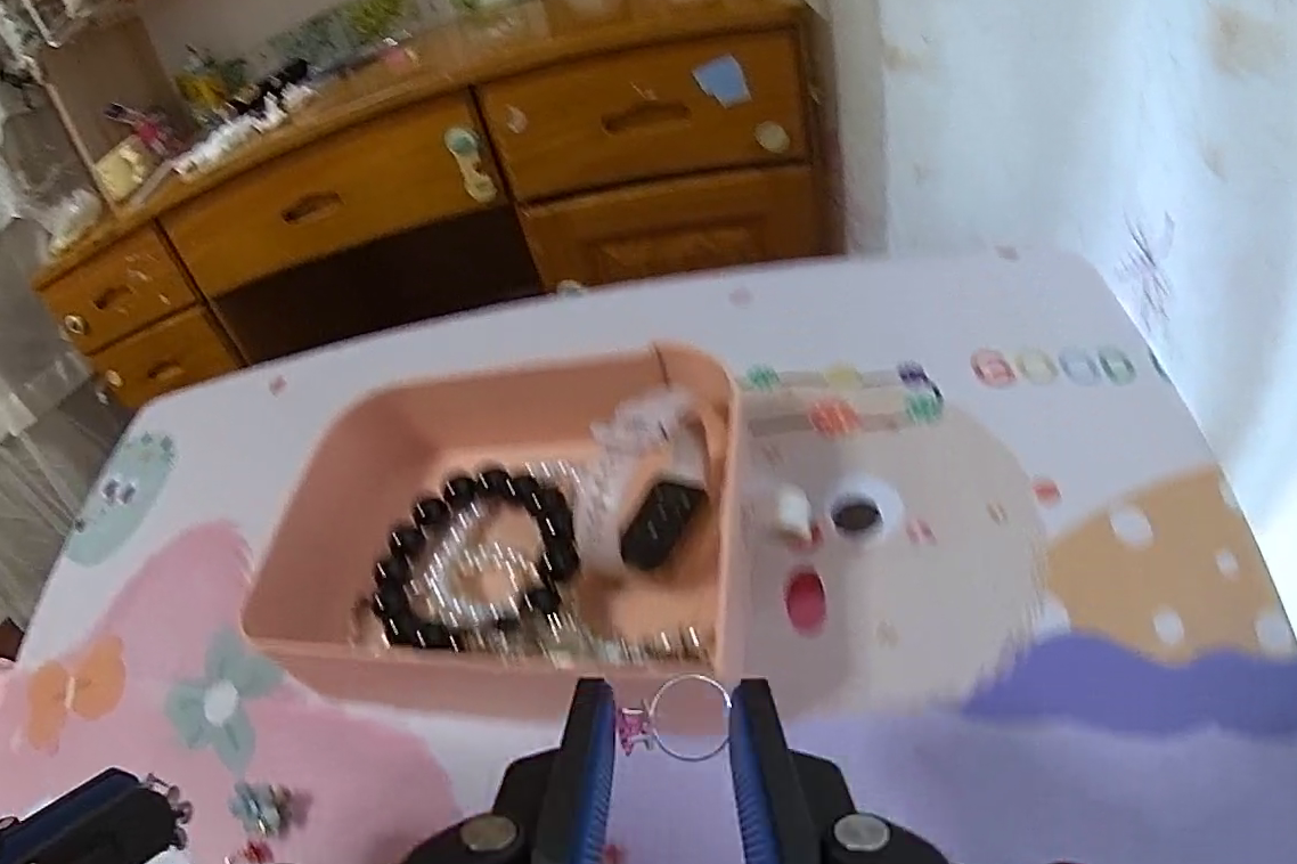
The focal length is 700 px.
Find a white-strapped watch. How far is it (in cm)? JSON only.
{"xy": [657, 506], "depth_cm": 25.6}
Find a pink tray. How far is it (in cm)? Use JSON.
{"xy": [486, 677], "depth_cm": 19.4}
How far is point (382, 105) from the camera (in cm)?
60.6
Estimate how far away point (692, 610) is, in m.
0.24
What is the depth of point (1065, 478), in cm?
24.0
